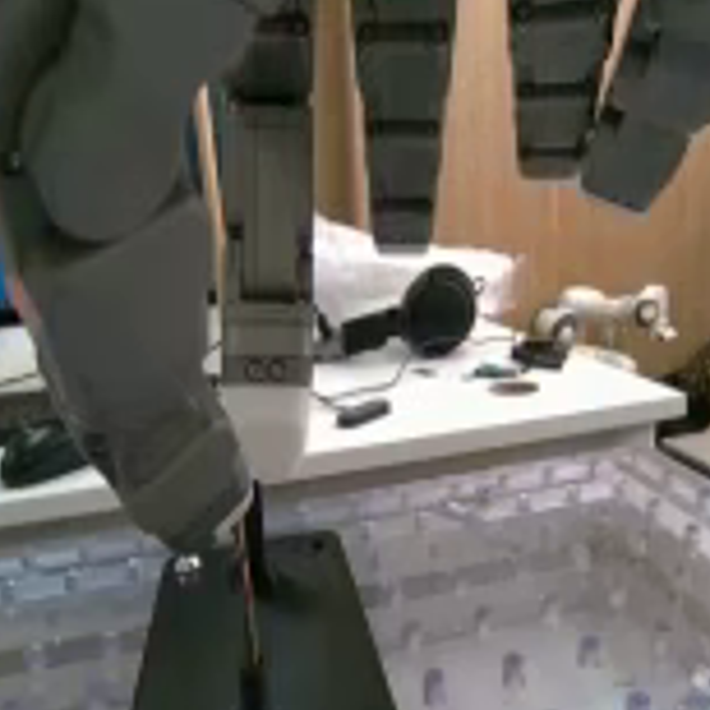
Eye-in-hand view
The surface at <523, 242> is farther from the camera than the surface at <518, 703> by 2447 mm.
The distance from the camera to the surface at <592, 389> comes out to 710 mm.
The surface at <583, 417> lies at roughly 645 mm from the camera.
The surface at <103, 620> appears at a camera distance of 227 mm.
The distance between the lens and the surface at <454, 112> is 2494 mm.
